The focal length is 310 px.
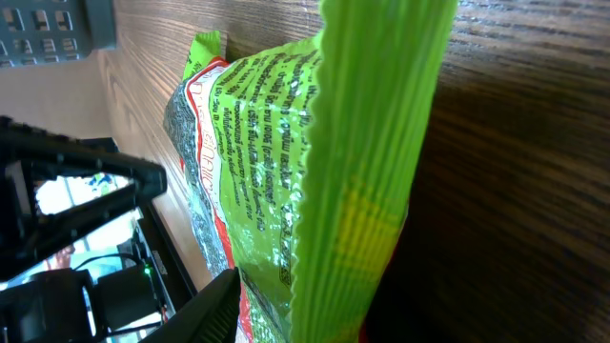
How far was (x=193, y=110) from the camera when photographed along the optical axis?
105 mm

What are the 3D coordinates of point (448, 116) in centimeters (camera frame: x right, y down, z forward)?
(3.2, -1.2, 6.7)

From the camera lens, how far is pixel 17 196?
0.430 feet

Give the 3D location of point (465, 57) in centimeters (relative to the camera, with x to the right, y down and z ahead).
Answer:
(3.3, -2.3, 6.2)

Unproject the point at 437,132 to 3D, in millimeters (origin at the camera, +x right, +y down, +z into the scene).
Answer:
(31, -9, 70)

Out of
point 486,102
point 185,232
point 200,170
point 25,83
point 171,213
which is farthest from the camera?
point 25,83

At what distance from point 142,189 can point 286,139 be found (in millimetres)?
127

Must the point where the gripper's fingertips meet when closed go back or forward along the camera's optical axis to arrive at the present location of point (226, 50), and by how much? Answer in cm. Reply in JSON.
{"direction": "forward", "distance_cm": 5.4}

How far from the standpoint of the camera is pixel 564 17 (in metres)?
0.049

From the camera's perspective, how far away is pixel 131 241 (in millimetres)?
453

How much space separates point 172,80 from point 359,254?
0.224 m

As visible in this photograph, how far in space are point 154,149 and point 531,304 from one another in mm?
365

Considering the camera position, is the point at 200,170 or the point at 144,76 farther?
the point at 144,76

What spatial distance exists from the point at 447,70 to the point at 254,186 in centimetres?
5.0

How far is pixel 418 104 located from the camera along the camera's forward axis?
0.168 ft

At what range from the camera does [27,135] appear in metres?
0.132

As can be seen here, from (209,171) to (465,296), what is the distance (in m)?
0.080

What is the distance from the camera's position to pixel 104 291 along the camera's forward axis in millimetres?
325

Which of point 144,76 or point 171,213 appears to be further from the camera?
point 171,213

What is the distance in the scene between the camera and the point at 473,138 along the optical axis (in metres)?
0.064

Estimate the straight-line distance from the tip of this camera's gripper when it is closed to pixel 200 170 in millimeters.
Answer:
52

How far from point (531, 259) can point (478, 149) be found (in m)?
0.024

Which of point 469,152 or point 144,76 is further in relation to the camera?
point 144,76

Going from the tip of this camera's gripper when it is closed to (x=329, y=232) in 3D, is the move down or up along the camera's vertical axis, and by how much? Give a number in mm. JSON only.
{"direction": "up", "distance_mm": 24}

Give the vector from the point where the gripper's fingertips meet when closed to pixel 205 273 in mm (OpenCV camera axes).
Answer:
(-89, 60, 189)

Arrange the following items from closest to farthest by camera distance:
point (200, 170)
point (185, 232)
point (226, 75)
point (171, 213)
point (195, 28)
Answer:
point (226, 75)
point (200, 170)
point (195, 28)
point (185, 232)
point (171, 213)

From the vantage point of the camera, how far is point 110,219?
0.501 feet
